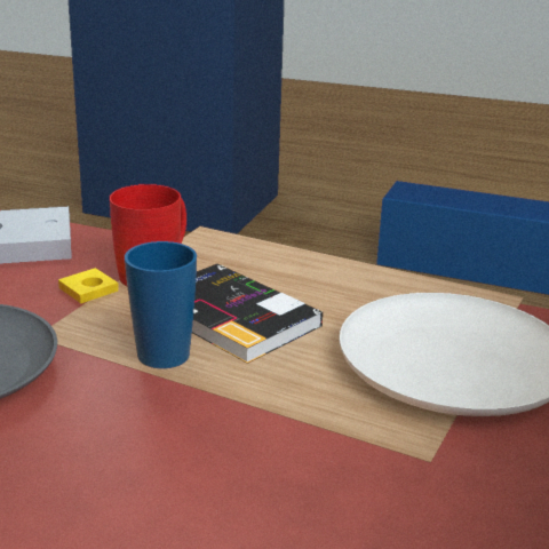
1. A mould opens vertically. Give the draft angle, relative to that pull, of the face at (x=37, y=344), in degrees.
64
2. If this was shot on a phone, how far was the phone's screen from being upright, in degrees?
26
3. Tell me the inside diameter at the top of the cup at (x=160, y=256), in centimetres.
7.6
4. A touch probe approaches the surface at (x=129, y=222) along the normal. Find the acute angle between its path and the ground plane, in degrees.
1
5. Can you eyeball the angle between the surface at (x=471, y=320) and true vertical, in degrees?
69
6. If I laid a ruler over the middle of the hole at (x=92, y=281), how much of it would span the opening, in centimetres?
3.0
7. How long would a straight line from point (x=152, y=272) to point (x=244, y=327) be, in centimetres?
16.6
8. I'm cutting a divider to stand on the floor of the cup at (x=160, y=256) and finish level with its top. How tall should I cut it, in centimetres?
12.7
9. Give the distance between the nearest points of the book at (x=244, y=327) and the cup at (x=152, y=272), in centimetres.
2.7
